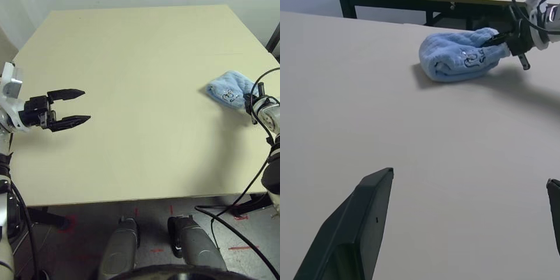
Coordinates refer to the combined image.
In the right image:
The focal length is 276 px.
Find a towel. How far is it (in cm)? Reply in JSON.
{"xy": [459, 55], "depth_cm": 49.5}
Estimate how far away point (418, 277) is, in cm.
23.9
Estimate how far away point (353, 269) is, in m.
0.08
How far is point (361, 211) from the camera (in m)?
0.09
